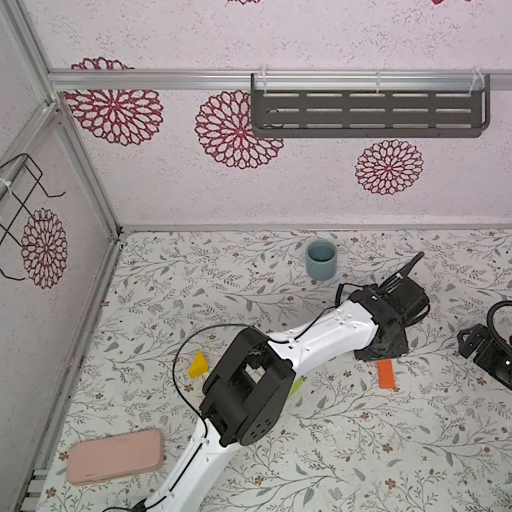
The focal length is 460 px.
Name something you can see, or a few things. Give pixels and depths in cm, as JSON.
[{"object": "teal cup", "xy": [320, 257], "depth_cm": 111.1}]
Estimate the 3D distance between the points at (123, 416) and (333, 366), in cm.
43.1
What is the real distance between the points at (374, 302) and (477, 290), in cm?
50.1
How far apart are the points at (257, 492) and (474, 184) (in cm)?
89.4
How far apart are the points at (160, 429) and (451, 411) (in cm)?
57.5
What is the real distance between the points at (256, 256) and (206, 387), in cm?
60.9
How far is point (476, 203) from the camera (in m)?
1.236
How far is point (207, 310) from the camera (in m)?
1.073
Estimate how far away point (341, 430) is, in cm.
89.1
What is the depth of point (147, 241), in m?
1.218
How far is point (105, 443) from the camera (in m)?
0.877
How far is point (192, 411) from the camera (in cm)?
57.2
